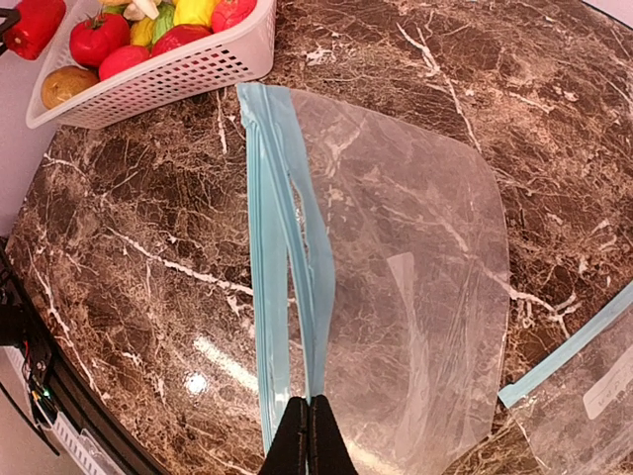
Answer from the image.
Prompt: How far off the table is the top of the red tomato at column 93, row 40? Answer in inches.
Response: 4.6 inches

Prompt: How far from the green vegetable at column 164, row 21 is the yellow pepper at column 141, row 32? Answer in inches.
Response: 1.6 inches

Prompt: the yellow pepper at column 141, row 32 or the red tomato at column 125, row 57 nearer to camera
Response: the red tomato

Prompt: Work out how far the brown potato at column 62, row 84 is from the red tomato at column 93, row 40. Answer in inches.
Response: 2.6 inches

